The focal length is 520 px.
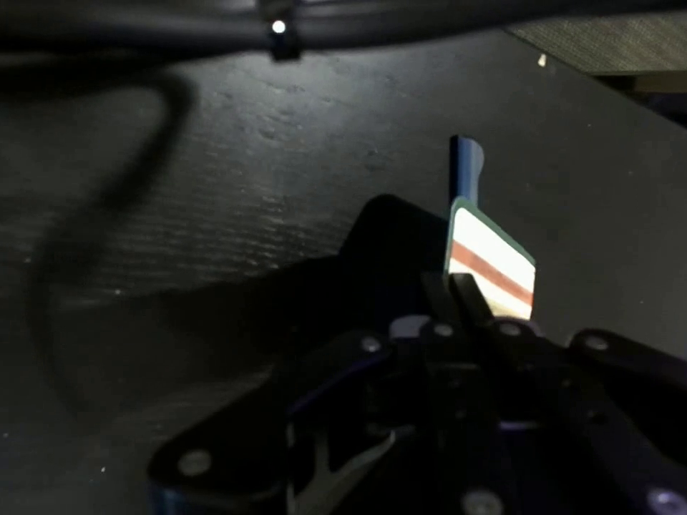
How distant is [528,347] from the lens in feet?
0.39

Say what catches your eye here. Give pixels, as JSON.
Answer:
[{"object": "striped card", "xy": [502, 262]}]

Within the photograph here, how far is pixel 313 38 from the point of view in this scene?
169 mm

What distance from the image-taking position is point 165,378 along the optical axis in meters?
0.19

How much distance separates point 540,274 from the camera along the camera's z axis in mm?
263

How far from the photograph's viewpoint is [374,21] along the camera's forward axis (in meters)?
0.18

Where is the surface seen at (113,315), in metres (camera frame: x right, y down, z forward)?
(-0.075, 0.019, 0.173)

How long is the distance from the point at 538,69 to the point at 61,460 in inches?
9.21

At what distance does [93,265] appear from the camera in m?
0.17

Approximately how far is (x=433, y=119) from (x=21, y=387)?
0.17m

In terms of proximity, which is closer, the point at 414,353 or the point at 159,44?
the point at 414,353

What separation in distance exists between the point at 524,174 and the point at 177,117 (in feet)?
0.49

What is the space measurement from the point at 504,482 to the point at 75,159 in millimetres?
140

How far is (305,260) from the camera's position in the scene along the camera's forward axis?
0.20m

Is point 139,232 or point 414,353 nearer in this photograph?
point 414,353

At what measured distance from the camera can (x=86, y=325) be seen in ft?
0.56

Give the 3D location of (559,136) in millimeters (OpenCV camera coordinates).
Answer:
(98, -55, 236)

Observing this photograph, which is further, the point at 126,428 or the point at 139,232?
the point at 126,428
